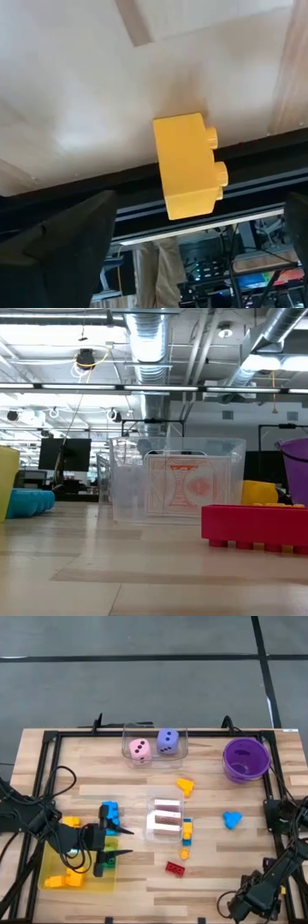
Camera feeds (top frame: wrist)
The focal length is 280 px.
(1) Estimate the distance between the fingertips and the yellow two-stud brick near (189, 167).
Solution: 17 millimetres.
